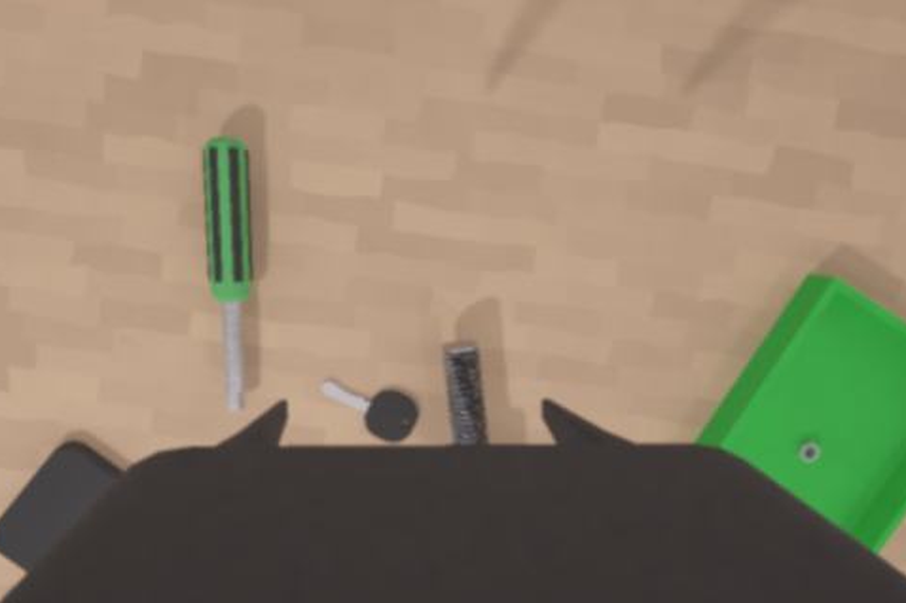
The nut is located 26.4 cm from the end effector's fingertips.
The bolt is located 10.1 cm from the end effector's fingertips.
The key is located 12.2 cm from the end effector's fingertips.
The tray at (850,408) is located 28.0 cm from the end effector's fingertips.
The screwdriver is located 13.6 cm from the end effector's fingertips.
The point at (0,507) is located 26.6 cm from the end effector's fingertips.
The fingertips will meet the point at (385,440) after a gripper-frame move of 1.0 cm to the left, 6.4 cm down and 11.0 cm forward.
